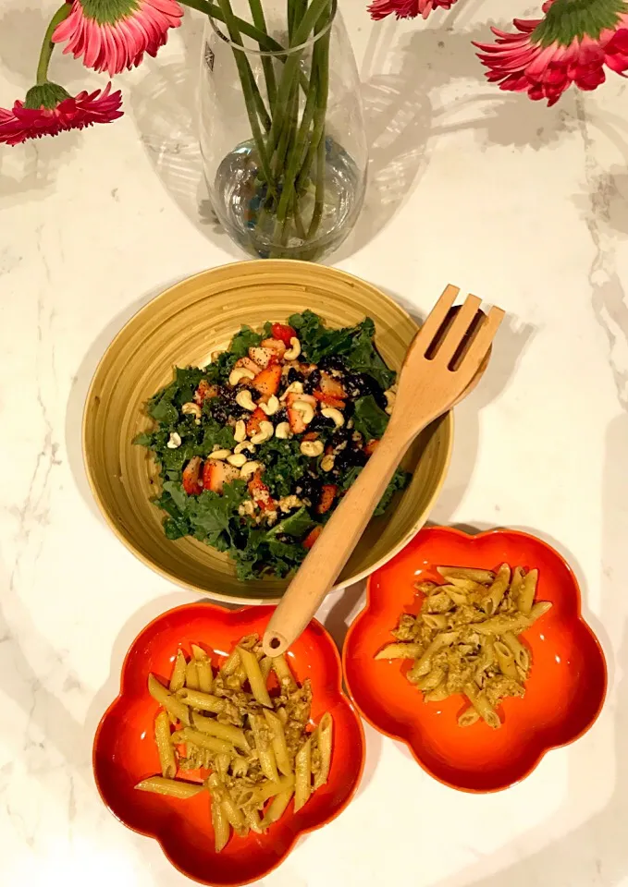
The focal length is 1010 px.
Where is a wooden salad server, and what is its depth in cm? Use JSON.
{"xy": [411, 413], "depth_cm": 70.9}
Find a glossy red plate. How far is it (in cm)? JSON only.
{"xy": [523, 719], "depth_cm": 76.4}
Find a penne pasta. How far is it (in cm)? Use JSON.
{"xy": [239, 739], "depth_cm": 74.2}
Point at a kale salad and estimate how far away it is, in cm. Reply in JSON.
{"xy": [270, 440], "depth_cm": 77.6}
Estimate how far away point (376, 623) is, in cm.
78.4
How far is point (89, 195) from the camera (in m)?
0.91
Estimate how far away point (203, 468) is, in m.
0.78
